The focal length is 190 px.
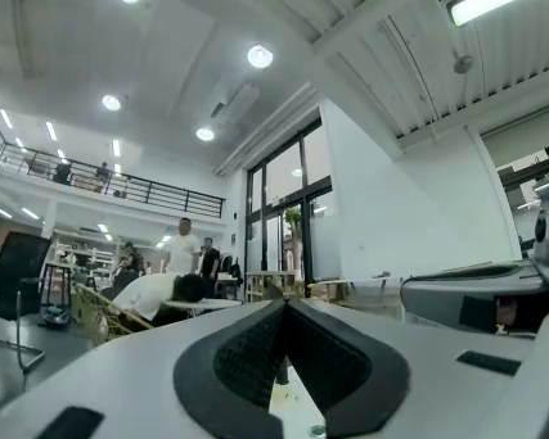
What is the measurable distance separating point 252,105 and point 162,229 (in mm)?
4171

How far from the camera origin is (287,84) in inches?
150.90

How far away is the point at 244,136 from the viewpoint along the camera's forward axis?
17.815 feet

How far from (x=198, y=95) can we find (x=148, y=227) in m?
3.799

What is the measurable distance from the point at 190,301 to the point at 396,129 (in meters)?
2.858

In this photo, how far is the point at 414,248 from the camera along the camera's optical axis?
81.22 inches

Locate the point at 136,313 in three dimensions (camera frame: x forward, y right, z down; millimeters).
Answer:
(948, -797, 556)

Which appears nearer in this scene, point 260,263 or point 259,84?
point 259,84

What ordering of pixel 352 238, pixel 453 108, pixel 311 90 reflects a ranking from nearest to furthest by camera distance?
pixel 453 108, pixel 352 238, pixel 311 90

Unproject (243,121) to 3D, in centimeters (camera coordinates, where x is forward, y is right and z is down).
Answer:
(492.2, -87.6, -270.6)

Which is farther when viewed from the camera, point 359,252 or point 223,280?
point 223,280

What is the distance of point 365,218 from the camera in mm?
2642

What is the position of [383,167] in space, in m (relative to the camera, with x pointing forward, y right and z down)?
(2.483, 1.575, -0.740)

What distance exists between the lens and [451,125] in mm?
1690

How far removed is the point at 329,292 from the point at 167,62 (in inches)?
213.64

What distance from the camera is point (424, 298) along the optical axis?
10.7 cm

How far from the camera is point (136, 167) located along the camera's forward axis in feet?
15.751

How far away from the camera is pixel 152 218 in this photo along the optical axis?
4.639 metres

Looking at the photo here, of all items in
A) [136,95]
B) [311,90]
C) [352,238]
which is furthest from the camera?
[136,95]

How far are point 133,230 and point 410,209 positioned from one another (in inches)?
258.12

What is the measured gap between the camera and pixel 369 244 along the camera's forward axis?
2.548 m

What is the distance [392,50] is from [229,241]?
5.508m

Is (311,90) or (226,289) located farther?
(226,289)
